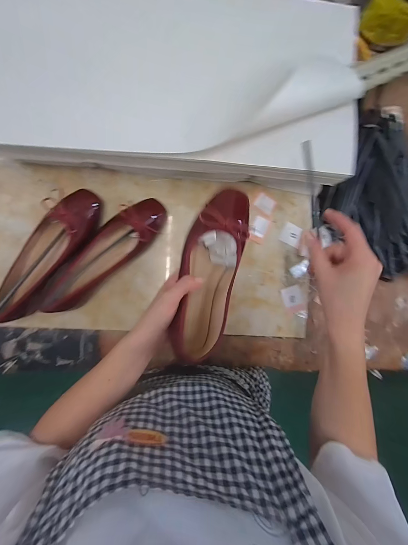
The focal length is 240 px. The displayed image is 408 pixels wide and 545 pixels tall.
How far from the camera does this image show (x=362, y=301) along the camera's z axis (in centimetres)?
28.2

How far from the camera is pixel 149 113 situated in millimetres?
431

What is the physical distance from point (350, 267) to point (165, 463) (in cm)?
28.0

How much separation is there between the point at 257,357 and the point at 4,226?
1.664 ft

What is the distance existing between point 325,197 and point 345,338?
290 mm

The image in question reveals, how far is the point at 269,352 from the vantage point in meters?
0.46

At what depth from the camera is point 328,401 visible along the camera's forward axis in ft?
1.08

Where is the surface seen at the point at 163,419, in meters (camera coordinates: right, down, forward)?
(-0.046, 0.167, 0.270)

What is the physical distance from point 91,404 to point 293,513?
0.25 metres

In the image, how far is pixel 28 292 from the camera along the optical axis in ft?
1.18

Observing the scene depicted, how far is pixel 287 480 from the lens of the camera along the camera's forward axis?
0.714 ft

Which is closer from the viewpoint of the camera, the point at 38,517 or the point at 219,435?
the point at 38,517

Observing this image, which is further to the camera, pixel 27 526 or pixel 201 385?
pixel 201 385

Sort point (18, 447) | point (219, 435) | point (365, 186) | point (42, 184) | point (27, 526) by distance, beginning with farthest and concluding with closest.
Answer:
1. point (365, 186)
2. point (42, 184)
3. point (18, 447)
4. point (219, 435)
5. point (27, 526)

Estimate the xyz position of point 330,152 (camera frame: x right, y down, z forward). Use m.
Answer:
(0.197, -0.185, 0.369)

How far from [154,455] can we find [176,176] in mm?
406

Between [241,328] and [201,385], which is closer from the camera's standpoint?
[201,385]

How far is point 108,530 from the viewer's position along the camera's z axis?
179 mm

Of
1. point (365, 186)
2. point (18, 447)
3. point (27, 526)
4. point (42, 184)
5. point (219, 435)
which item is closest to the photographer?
point (27, 526)

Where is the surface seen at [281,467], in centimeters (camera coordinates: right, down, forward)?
(7.4, 18.7, 22.8)

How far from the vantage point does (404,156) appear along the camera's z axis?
1.507 feet

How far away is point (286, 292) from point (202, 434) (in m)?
0.29

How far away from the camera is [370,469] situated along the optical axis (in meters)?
0.27
